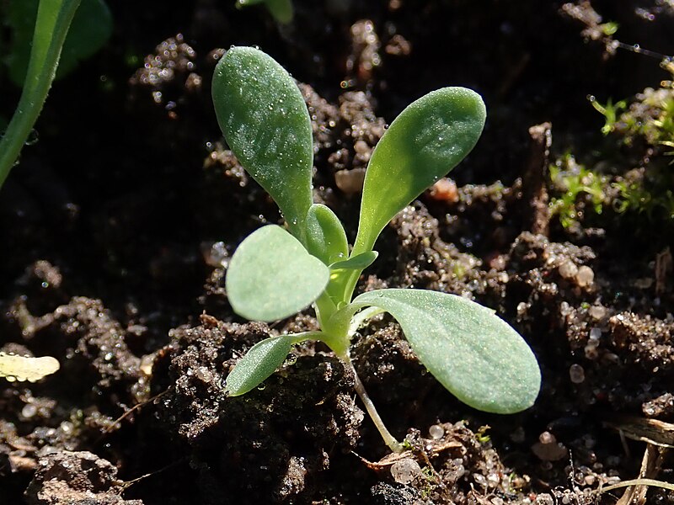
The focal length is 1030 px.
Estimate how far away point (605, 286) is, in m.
0.095
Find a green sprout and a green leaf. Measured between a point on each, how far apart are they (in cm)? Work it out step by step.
Green sprout: pixel (323, 242), depth ≈ 8.3 cm
Green leaf: pixel (266, 128), depth ≈ 8.5 cm
Gap in the image plane ≈ 1.1 cm
Depth gap = 8.5 − 8.3 = 0.2 cm
Straight-line distance = √(gap in the image plane² + depth gap²) = √(1.1² + 0.2²) = 1.1 cm
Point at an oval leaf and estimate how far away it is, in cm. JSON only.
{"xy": [465, 347], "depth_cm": 7.5}
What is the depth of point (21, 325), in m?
0.096
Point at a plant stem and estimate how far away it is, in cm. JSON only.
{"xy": [372, 409], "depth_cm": 8.4}
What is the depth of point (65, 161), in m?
0.107
